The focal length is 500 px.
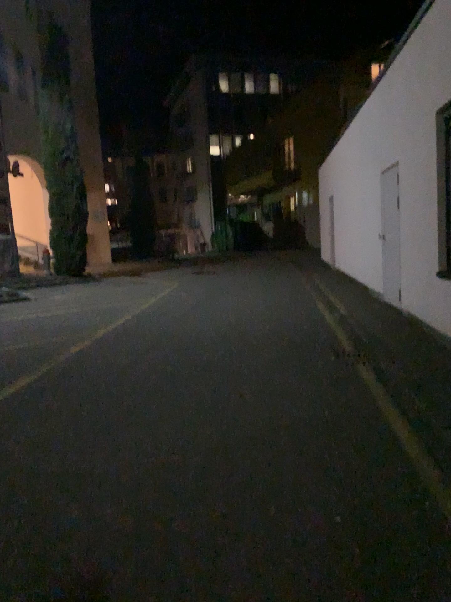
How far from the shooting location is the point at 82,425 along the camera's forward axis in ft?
11.9

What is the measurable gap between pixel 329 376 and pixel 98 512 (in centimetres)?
266

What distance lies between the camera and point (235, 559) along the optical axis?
2.14 m

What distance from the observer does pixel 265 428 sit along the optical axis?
3486mm

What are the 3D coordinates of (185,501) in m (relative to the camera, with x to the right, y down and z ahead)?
(-0.20, 1.08, 2.60)

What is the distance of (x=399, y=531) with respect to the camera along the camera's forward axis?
2.30 meters

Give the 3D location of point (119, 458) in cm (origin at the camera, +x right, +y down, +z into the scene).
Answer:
(-65, 102, 309)

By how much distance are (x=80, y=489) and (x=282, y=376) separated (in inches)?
92.8

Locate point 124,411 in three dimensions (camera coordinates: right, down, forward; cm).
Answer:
(-78, 92, 388)

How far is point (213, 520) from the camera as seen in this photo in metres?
2.42

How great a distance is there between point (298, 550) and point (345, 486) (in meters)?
0.60

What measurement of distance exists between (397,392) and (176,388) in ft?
6.19

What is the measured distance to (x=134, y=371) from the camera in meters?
5.00

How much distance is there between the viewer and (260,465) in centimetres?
295

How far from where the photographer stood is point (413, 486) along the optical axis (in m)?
2.68

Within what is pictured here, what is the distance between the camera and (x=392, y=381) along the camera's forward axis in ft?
14.4

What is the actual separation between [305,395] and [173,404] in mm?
1094
